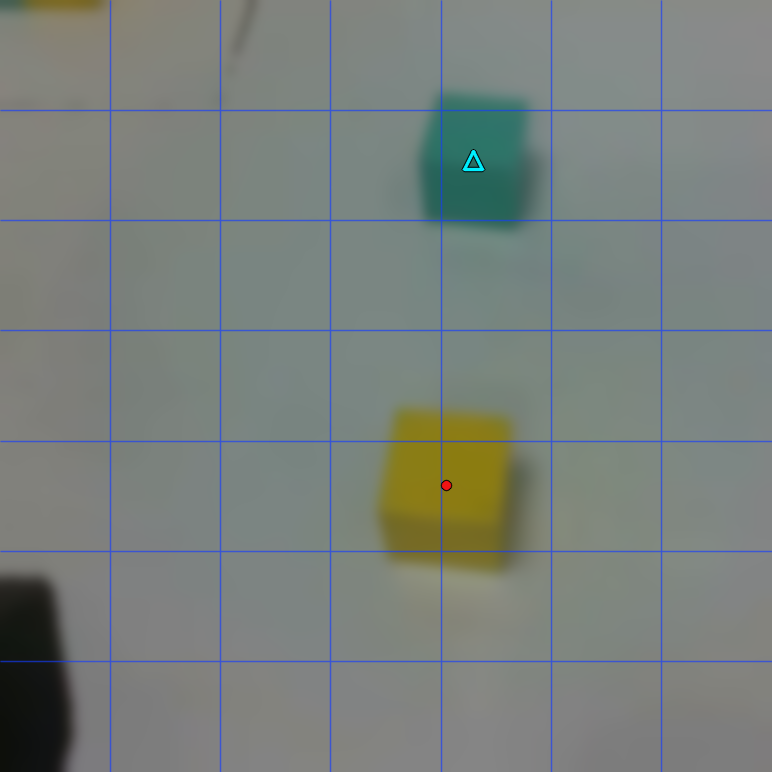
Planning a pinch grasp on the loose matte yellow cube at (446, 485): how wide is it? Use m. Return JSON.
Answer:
{"value_m": 0.037}
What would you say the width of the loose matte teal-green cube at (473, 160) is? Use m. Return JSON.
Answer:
{"value_m": 0.039}
